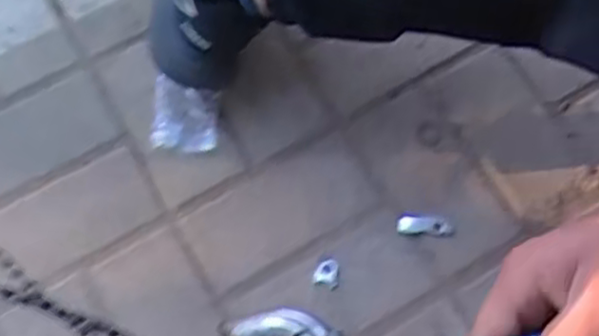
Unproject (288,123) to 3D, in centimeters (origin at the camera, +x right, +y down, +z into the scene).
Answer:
(-1.2, -4.6, 77.2)

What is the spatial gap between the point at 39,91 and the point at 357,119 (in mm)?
332

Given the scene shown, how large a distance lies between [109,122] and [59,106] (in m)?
0.056

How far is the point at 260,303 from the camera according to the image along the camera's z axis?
0.704 meters

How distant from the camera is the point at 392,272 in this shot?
2.323 feet

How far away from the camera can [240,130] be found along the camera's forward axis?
0.786 metres

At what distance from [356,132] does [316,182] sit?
0.227 ft

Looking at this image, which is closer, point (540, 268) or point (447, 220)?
point (540, 268)

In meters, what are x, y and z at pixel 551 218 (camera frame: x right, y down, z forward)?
(0.257, 0.052, 0.752)

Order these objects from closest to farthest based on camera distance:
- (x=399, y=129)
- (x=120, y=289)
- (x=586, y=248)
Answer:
(x=586, y=248), (x=120, y=289), (x=399, y=129)

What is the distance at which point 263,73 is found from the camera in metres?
0.751

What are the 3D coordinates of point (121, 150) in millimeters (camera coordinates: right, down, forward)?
(-183, -18, 761)

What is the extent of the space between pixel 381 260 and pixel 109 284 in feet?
0.846

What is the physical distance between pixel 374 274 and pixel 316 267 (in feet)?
0.184

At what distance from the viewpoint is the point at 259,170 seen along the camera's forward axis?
0.727 meters

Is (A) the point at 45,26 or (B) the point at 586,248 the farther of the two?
(A) the point at 45,26

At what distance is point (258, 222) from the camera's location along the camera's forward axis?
28.18 inches

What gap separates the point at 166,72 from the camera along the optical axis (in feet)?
2.396

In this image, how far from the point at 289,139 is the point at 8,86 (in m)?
0.301

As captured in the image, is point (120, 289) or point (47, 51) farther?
point (47, 51)

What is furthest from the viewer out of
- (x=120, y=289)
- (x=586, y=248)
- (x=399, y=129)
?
(x=399, y=129)

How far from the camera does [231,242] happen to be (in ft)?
2.335

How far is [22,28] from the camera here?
789 millimetres
